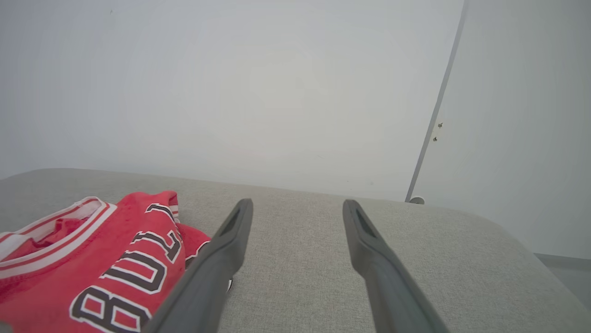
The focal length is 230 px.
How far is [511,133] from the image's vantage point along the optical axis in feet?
1.847

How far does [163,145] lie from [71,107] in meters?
0.288

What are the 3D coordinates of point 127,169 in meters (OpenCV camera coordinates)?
(-0.522, -0.048, 0.692)

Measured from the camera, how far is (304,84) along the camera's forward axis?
53.0 cm

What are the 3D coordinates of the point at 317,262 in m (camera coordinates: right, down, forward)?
(0.027, 0.097, 0.283)

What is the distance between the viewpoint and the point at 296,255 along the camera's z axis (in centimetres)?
29.1

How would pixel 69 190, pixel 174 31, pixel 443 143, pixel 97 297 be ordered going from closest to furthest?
pixel 97 297 < pixel 69 190 < pixel 174 31 < pixel 443 143

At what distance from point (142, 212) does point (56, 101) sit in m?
0.714

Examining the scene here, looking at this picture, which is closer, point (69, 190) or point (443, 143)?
point (69, 190)

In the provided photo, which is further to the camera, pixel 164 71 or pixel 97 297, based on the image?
pixel 164 71

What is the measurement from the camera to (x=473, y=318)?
0.745 ft

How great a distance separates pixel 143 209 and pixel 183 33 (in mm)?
475

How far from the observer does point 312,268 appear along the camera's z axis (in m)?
0.274

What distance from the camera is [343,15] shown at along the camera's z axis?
46.3 cm

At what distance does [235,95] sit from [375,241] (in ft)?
1.844

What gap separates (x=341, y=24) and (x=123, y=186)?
55.7cm

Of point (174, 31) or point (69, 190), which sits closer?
point (69, 190)

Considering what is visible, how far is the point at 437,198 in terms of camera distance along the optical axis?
669 millimetres

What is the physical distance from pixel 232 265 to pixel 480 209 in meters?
0.820

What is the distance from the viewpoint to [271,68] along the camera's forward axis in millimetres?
523

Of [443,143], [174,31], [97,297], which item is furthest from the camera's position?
[443,143]

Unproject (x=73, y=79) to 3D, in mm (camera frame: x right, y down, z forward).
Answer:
(-602, -283, 585)

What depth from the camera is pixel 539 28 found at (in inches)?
17.65
